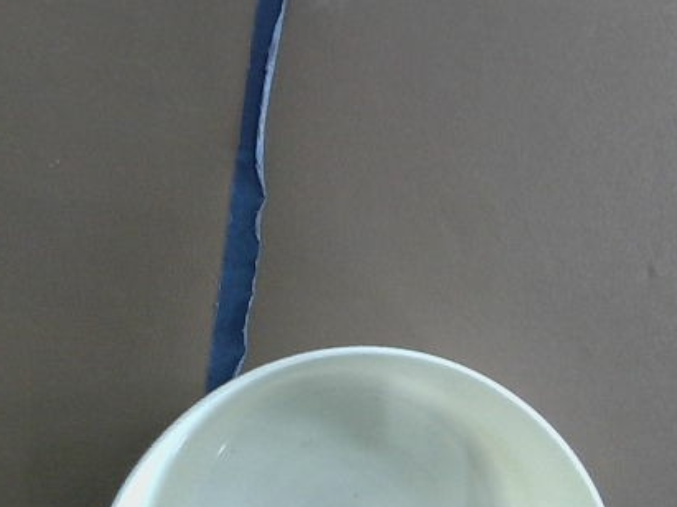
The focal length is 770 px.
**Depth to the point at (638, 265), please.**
0.224 metres

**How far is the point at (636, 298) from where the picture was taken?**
0.224 metres

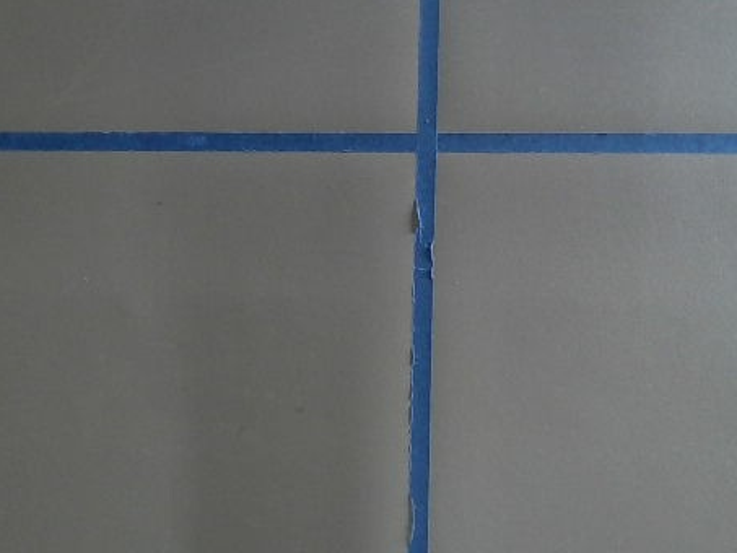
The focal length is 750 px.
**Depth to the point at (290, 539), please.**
0.391 metres

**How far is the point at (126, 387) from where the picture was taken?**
0.403 metres

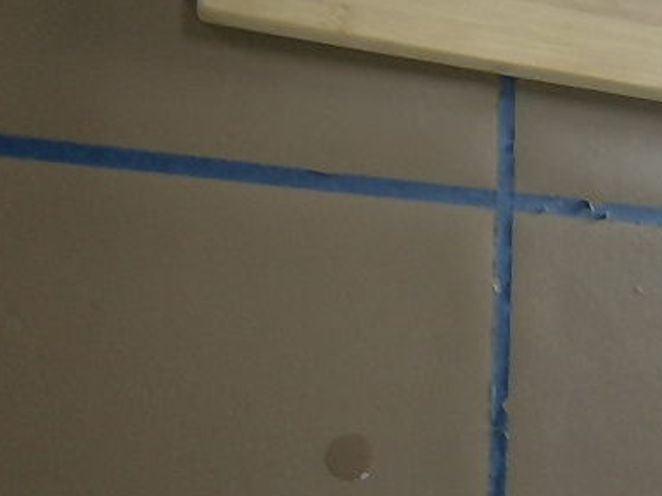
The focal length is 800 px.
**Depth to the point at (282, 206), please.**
0.396 metres

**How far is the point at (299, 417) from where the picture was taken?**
0.393 metres

